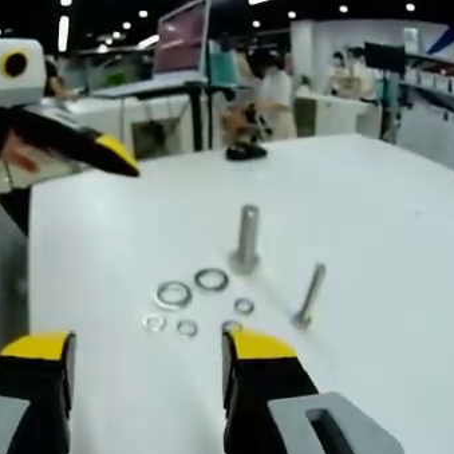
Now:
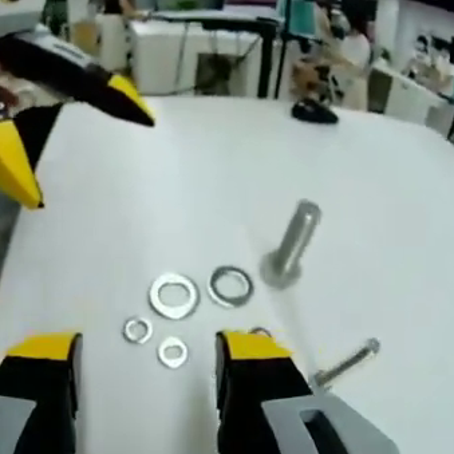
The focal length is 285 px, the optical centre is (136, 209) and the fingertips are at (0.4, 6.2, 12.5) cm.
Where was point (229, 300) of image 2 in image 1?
[212, 288]
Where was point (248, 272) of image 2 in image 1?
[221, 269]
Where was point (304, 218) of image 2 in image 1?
[248, 218]
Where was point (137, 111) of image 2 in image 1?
[123, 165]
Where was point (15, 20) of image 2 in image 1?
[18, 94]
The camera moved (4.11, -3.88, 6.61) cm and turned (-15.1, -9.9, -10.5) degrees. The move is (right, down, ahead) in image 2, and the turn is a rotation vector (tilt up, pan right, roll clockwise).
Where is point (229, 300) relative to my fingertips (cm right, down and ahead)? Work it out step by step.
Same point in image 1: (212, 288)
Lens distortion: large, but it mostly cancels out here
With the camera's turn undone = (212, 288) rotated by (15.1, 9.9, 10.5) degrees = (254, 231)
Disparity in y = 231 - 300 = -69 px
Pixels from centre = 231 - 209 = 22 px
Depth = (focal length * move down - pixels from centre * move ahead) / disparity = (285 * (-3.88) - 22 * 6.61) / (-69) = (-1105.8 - 145.42) / (-69) = -1251.22 / (-69) = 18.1 cm
Right of the camera ≈ 6.3 cm
Down from the camera ≈ 6.2 cm
Offset = (right, down, depth) - fingertips = (6.3, 6.2, 18.1) - (0.4, 6.2, 12.5) = (5.9, 0.0, 5.6) cm
Between the fingers? no
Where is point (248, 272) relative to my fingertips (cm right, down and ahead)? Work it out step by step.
Same point in image 1: (221, 269)
Lens distortion: large, but it mostly cancels out here
With the camera's turn undone = (221, 269) rotated by (15.1, 9.9, 10.5) degrees = (269, 214)
Disparity in y = 214 - 272 = -58 px
Pixels from centre = 214 - 209 = 5 px
Depth = (focal length * move down - pixels from centre * move ahead) / disparity = (285 * (-3.88) - 5 * 6.61) / (-58) = (-1105.8 - 33.05) / (-58) = -1138.85 / (-58) = 19.6 cm
Right of the camera ≈ 8.3 cm
Down from the camera ≈ 4.7 cm
Offset = (right, down, depth) - fingertips = (8.3, 4.7, 19.6) - (0.4, 6.2, 12.5) = (7.9, -1.5, 7.1) cm
Between the fingers? no
